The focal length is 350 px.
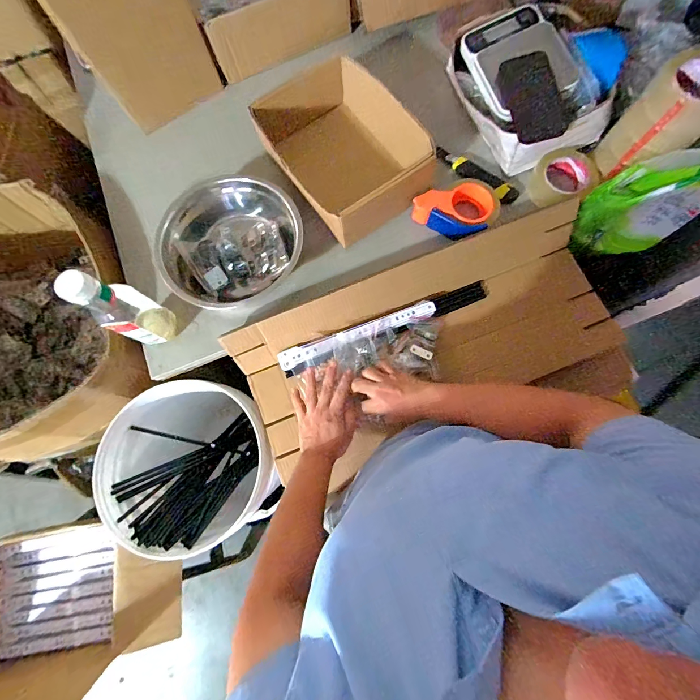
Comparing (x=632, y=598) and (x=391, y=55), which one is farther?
(x=391, y=55)

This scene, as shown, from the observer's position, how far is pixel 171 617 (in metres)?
0.760

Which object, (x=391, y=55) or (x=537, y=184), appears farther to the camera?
(x=391, y=55)

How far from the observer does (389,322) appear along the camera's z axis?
0.644 metres

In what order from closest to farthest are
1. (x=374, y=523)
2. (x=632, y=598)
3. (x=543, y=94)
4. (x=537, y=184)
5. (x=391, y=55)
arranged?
(x=632, y=598) → (x=374, y=523) → (x=543, y=94) → (x=537, y=184) → (x=391, y=55)

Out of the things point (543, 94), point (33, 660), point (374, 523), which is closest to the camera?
point (374, 523)

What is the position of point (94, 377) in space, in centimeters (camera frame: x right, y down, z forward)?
(-43.1, 4.4, 60.9)

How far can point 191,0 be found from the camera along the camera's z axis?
2.535 ft

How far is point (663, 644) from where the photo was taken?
0.535ft

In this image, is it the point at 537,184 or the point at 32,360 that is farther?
the point at 32,360

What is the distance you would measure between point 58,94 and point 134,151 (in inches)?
51.04

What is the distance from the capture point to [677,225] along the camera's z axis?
0.656m

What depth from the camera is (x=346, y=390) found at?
0.591 metres

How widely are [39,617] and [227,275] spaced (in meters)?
0.837

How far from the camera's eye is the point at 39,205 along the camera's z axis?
0.730 meters

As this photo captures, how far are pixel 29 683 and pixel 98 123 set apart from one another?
1327 mm

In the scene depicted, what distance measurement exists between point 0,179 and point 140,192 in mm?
257

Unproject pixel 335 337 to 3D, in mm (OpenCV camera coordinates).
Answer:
(-26, -24, 648)

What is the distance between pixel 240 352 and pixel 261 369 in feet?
0.179

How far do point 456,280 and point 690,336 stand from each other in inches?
16.45

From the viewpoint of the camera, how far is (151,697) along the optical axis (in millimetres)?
1369

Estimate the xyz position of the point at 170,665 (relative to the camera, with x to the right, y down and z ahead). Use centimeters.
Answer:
(-67.2, 117.7, 139.4)

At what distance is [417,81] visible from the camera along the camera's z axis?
2.428 ft
